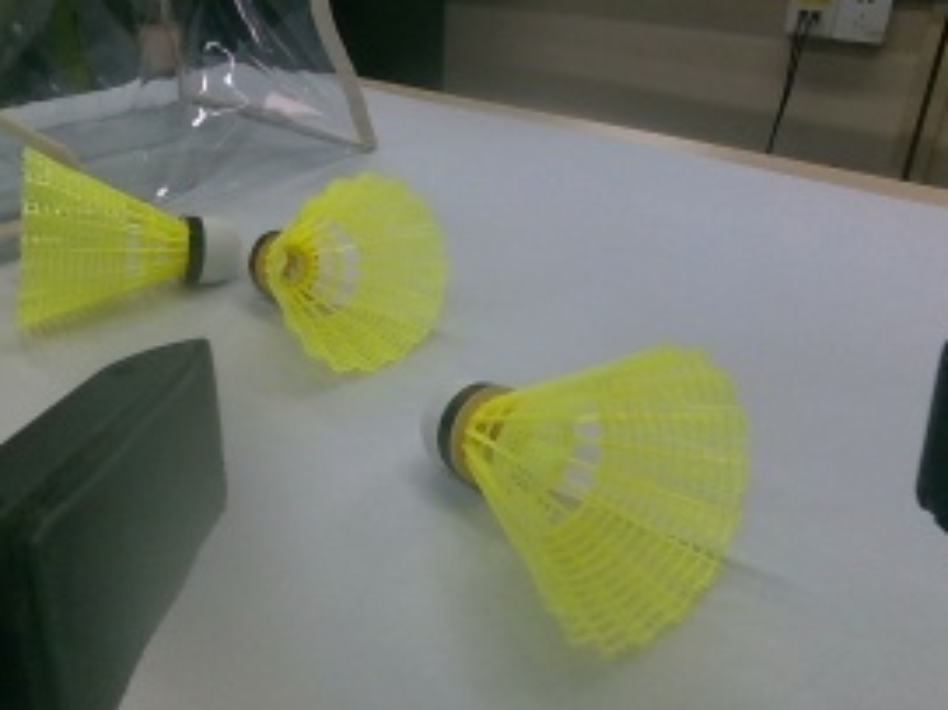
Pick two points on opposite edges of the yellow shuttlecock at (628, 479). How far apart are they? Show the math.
Actual size ≈ 5.9 cm
Endpoints: (558, 383), (706, 587)
Size in the image = sqrt((706 - 558)^2 + (587 - 383)^2) = 252 px
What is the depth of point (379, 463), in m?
0.214
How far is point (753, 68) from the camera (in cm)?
149.7
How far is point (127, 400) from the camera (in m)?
0.070
